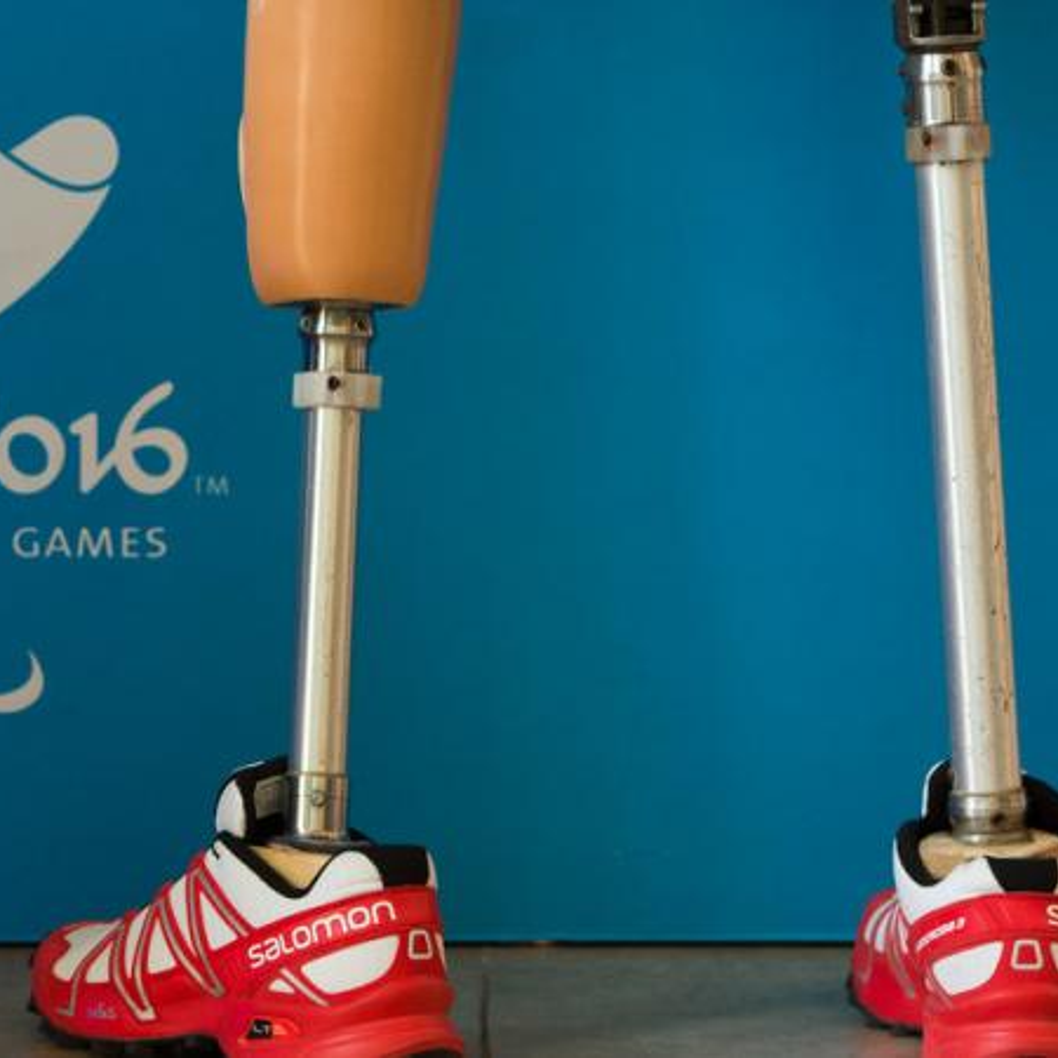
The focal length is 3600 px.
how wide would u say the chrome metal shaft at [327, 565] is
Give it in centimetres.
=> 2.4
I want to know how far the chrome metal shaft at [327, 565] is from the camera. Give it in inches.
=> 72.7
